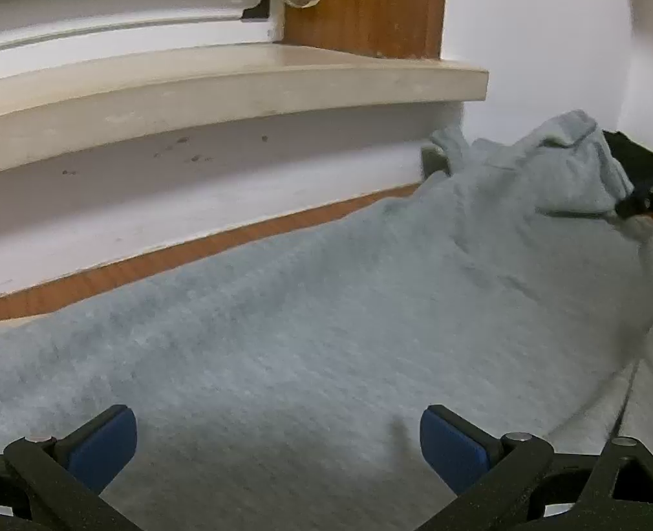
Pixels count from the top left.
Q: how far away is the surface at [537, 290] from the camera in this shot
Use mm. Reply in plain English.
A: The estimated depth of the surface at [537, 290] from the camera is 277 mm.
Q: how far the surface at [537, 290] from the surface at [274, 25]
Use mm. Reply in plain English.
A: The vector from the surface at [537, 290] to the surface at [274, 25] has a length of 290 mm.
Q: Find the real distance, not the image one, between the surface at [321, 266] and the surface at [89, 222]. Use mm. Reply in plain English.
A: distance from the surface at [321, 266] to the surface at [89, 222] is roughly 135 mm
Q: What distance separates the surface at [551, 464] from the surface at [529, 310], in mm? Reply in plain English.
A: In the real scene, the surface at [551, 464] and the surface at [529, 310] are separated by 188 mm, point to point.
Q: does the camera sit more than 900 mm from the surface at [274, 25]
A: No.
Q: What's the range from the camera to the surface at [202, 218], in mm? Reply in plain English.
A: The surface at [202, 218] sits 305 mm from the camera.
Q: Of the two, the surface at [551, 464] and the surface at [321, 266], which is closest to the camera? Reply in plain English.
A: Comparing the surface at [551, 464] and the surface at [321, 266], the smaller distance from the camera belongs to the surface at [551, 464].
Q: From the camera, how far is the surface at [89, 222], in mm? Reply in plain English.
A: The surface at [89, 222] sits 256 mm from the camera.
